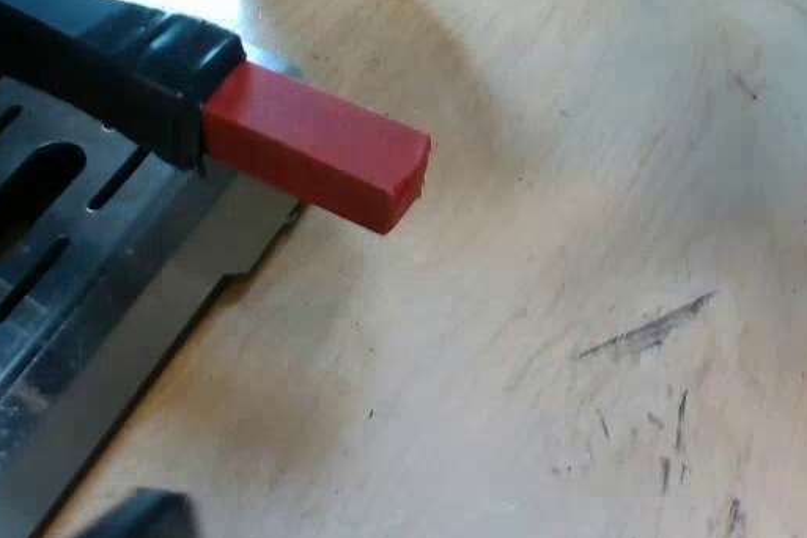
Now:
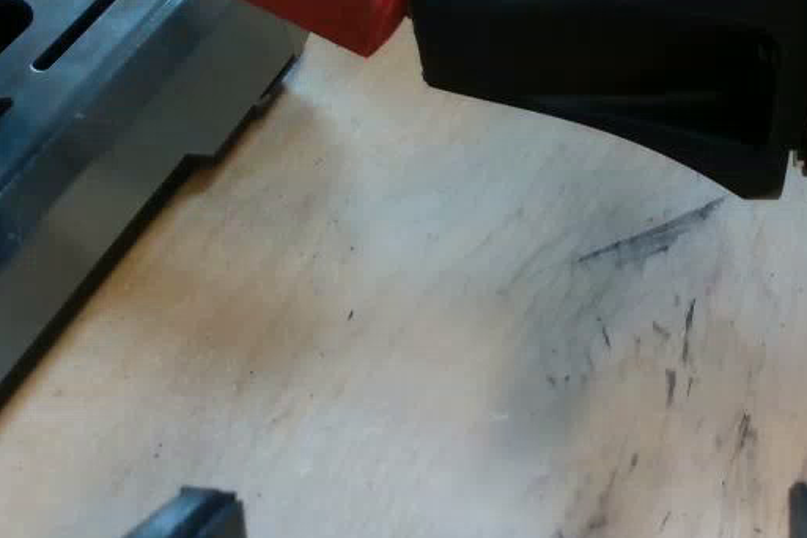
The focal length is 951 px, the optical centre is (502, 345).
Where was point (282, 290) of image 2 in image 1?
[309, 392]
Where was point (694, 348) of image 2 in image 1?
[687, 437]
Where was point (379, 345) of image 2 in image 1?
[398, 442]
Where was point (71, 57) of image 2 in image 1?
[122, 196]
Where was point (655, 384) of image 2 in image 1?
[651, 472]
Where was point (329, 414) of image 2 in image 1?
[353, 508]
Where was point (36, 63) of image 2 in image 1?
[91, 204]
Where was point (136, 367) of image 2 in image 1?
[179, 469]
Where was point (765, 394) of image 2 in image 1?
[753, 479]
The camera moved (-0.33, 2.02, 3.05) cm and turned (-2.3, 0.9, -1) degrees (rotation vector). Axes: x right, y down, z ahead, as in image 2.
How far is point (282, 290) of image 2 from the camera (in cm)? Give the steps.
Match in image 1: (309, 392)
Lens distortion: small
Without the rotation = (309, 392) rotated by (2.3, -0.9, 1) degrees = (293, 350)
Parallax in y = 350 - 290 = 60 px
Pixels from centre = 350 - 345 = 5 px
Depth = (focal length · move down - pixels from centre · move ahead) / parallax = (951 · 2.02 - 5 · 3.05) / 60 = (1921.02 - 15.25) / 60 = 1905.77 / 60 = 31.8 cm
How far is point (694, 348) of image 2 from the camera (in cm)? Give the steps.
Match in image 1: (687, 437)
Lens distortion: small
Without the rotation = (687, 437) rotated by (2.3, -0.9, 1) degrees = (670, 401)
Parallax in y = 401 - 348 = 53 px
Pixels from centre = 401 - 345 = 56 px
Depth = (focal length · move down - pixels from centre · move ahead) / parallax = (951 · 2.02 - 56 · 3.05) / 53 = (1921.02 - 170.8) / 53 = 1750.22 / 53 = 33.0 cm
